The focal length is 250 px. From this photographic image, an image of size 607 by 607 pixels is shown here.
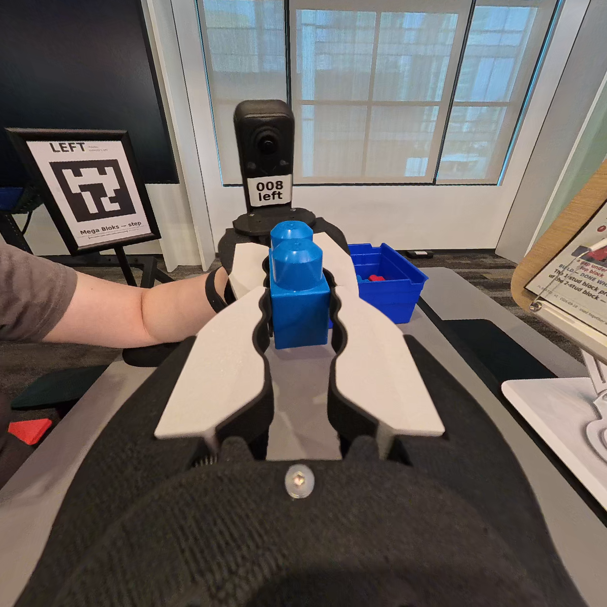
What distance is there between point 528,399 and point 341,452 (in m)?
0.267

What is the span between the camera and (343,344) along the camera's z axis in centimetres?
9.5

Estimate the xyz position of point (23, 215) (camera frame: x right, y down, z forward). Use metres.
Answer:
(-2.543, -0.799, 2.311)

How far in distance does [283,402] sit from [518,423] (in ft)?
0.975

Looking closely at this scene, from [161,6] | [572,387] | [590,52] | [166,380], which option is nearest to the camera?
[166,380]

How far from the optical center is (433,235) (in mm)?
2968

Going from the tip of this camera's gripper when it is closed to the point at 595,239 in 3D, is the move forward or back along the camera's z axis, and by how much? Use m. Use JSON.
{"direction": "forward", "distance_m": 0.123}

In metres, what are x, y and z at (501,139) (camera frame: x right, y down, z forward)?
(2.009, -1.666, 2.583)

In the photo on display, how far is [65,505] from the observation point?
0.164 ft

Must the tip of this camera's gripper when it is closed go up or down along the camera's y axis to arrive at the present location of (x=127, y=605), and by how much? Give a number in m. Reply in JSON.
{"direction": "down", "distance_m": 0.050}

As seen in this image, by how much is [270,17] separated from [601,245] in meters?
2.989

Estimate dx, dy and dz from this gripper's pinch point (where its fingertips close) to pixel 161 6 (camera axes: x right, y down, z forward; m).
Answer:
(-1.014, -2.122, 1.678)

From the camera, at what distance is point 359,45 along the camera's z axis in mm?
2202

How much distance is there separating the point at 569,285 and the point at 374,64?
2919 millimetres

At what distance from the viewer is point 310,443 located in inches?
11.67

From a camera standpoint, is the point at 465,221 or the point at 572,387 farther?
the point at 465,221

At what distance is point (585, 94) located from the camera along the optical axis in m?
2.120

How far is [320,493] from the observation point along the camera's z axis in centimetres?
4.9

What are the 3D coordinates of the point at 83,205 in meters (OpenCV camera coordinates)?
(-0.619, -0.275, 0.716)

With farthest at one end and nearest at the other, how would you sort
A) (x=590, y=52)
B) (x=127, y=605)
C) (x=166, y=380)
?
(x=590, y=52) → (x=166, y=380) → (x=127, y=605)

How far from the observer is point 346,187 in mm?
2673

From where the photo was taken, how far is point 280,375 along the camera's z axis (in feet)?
1.275

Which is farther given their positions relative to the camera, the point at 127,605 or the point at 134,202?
the point at 134,202

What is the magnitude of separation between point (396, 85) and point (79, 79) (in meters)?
2.457

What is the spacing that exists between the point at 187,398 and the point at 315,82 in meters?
3.021

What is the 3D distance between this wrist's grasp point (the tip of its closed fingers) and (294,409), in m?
0.242

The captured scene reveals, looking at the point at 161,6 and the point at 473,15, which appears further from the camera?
the point at 473,15
